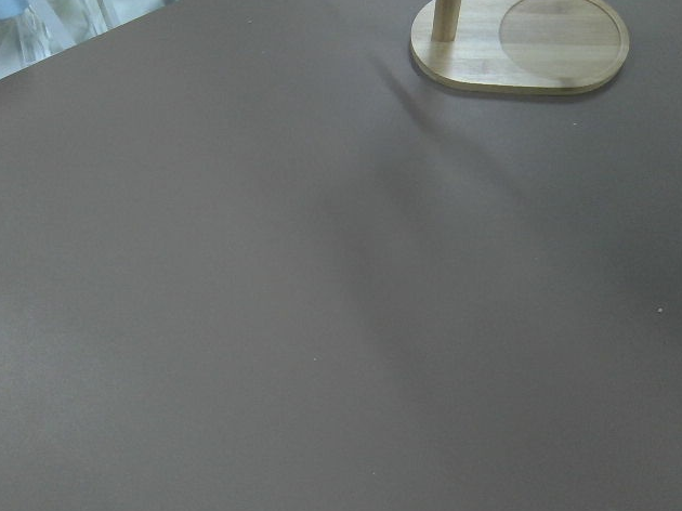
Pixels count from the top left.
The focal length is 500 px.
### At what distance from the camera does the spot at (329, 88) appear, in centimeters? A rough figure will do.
52

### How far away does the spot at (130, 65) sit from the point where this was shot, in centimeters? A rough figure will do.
55

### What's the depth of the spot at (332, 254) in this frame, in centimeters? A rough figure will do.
45

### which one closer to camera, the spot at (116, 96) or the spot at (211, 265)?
spot at (211, 265)

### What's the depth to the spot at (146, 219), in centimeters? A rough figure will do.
47

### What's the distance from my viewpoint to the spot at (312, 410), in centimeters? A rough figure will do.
40

